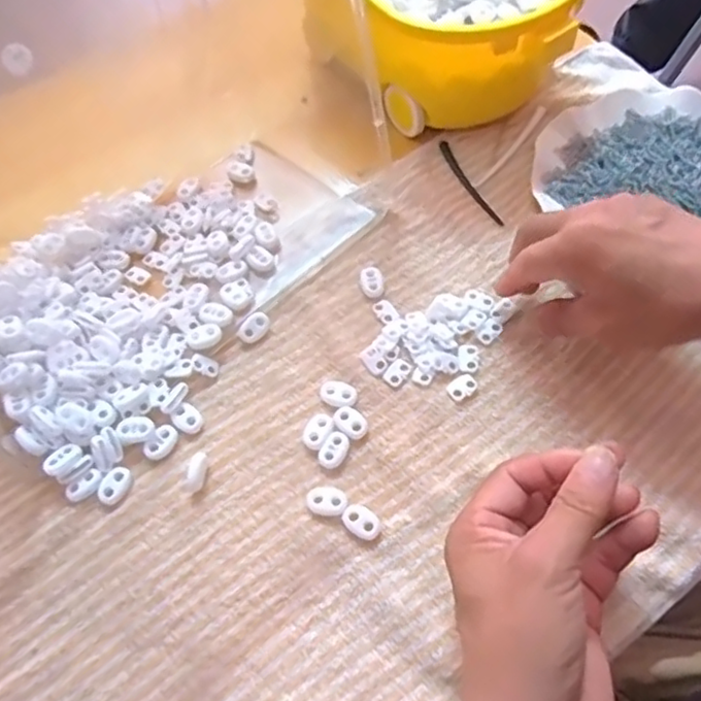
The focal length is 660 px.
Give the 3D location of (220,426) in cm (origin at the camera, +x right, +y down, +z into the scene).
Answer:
(-8.0, 4.7, 40.5)

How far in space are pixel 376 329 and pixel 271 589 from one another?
0.169 metres

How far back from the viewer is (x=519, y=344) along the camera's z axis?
415 millimetres

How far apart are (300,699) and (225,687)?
39 mm

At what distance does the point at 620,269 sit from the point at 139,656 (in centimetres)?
31.8

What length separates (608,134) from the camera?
0.476 m

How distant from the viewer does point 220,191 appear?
0.488m

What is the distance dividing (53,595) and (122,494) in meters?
0.063

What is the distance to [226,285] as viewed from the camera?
1.441 feet

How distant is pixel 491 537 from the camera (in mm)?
301

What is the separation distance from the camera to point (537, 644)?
0.254m

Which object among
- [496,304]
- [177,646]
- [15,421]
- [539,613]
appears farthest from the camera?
[496,304]

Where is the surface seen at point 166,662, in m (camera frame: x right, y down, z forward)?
(-0.095, 0.161, 0.341)

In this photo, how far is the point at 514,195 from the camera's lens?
1.542 feet

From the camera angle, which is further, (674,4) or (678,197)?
(674,4)

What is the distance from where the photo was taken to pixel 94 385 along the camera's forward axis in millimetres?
403

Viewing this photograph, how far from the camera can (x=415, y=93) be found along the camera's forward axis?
473mm

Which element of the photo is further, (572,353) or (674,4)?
(674,4)

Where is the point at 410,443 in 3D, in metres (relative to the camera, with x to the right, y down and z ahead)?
(0.036, 0.055, 0.390)

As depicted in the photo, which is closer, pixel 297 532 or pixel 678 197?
pixel 297 532

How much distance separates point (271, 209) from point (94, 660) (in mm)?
306

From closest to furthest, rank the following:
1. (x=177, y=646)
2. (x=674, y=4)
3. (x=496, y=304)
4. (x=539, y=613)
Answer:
(x=539, y=613) < (x=177, y=646) < (x=496, y=304) < (x=674, y=4)

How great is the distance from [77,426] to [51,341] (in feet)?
0.193
